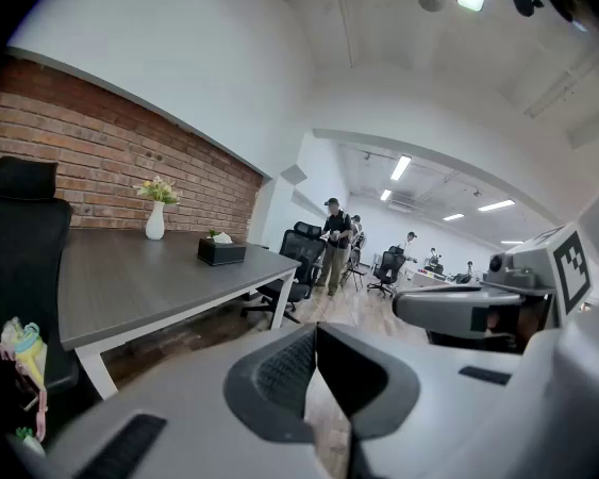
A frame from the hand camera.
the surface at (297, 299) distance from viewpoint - 1.28 m
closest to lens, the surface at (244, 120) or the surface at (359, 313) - The surface at (244, 120)
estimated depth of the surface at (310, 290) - 1.46 m
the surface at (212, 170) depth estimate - 1.15 m
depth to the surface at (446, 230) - 4.24 m
